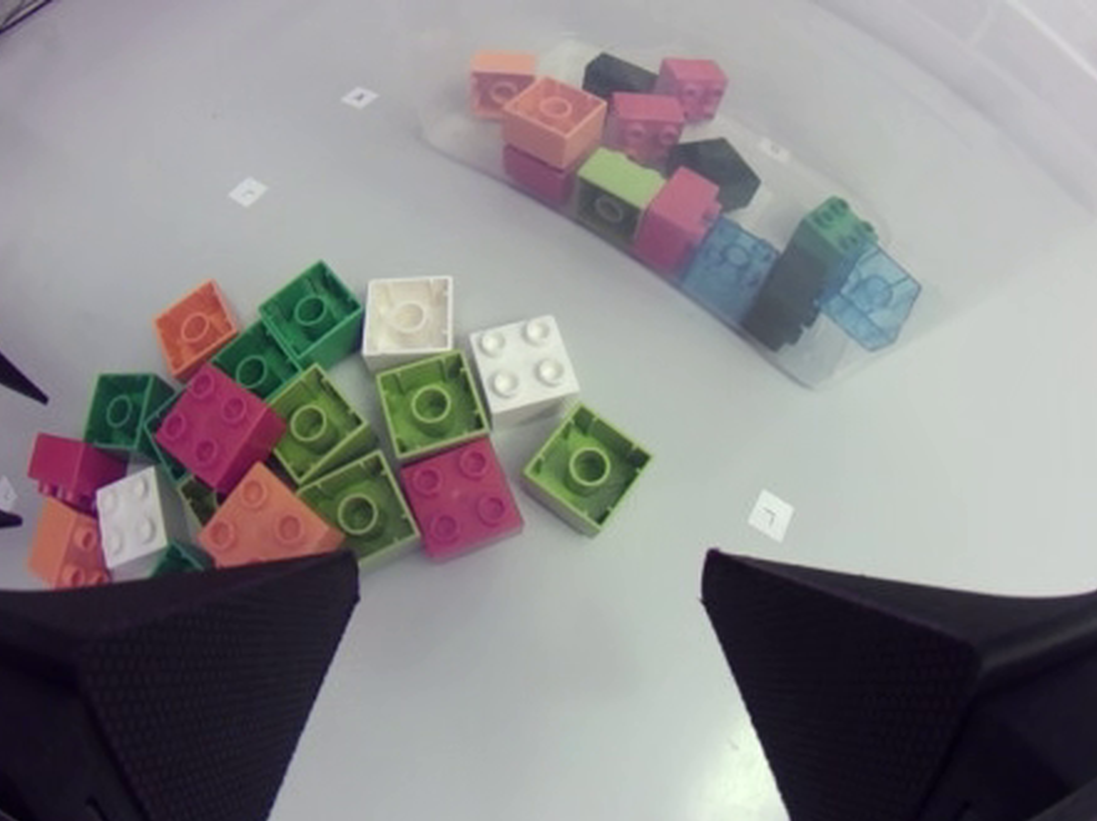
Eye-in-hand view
**If a detector's box for the magenta brick at (456,486) landed squarely on the orange brick at (264,526), is the box displaced to the right or left of where it belongs?**
left

**If this image were shown on a transparent display and viewed from its front, is the orange brick at (264,526) to the right or left of the magenta brick at (456,486)?**
left

